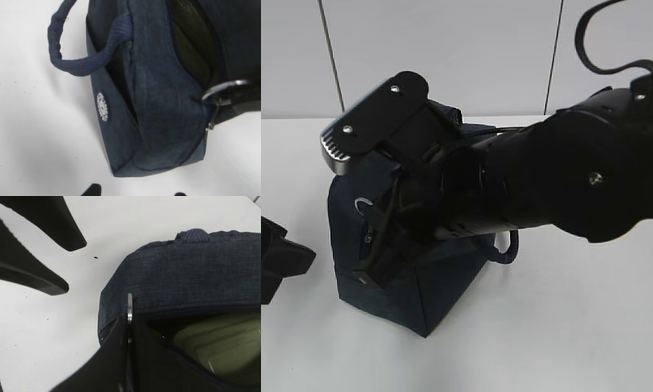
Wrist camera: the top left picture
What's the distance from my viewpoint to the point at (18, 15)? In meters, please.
0.216
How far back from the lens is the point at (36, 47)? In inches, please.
8.0
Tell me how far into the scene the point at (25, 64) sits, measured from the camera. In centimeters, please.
19.4
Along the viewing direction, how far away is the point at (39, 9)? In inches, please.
8.7
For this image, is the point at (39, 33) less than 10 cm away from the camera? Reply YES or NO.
NO
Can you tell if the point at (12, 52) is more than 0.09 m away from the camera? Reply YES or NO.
YES
